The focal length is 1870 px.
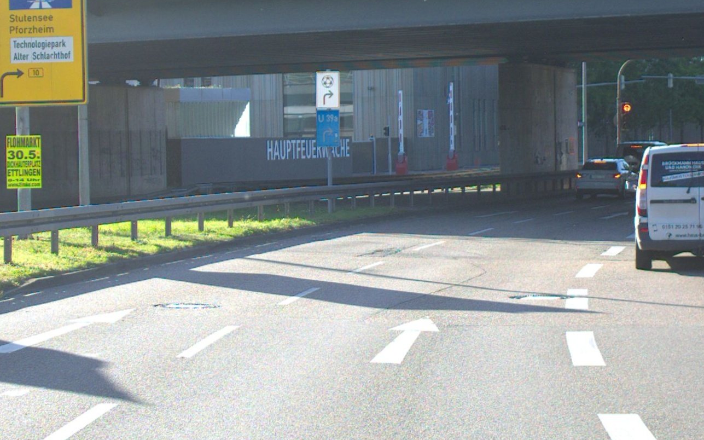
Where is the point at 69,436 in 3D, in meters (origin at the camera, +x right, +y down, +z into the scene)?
(-1.68, 1.28, 11.14)

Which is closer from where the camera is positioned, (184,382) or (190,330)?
(184,382)

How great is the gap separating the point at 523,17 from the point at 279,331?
31.4m

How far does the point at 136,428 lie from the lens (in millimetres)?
11504

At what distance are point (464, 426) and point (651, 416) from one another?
133cm

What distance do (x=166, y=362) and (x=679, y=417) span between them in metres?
4.81

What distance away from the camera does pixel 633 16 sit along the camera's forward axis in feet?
156

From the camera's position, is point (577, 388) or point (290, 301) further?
point (290, 301)

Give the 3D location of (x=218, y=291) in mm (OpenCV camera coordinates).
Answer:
(-1734, 926, 24288)

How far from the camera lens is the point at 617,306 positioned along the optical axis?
22841 millimetres

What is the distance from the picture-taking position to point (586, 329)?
19343 mm

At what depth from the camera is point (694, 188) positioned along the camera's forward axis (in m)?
27.3

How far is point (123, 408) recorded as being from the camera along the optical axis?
12.5 meters

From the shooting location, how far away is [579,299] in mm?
24167

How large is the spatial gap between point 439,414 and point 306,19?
3995 centimetres

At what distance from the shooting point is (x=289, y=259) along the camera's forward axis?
105 feet

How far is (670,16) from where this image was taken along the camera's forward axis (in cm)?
4715

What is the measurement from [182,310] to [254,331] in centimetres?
269

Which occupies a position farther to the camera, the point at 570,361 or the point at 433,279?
the point at 433,279

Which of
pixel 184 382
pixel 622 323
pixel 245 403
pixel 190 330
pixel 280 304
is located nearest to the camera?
pixel 245 403

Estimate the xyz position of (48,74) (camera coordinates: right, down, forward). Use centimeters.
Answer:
(-521, -250, 3210)

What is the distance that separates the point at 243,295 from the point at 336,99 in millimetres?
22247

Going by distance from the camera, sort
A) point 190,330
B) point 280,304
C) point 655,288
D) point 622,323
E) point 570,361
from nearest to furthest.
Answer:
point 570,361 → point 190,330 → point 622,323 → point 280,304 → point 655,288
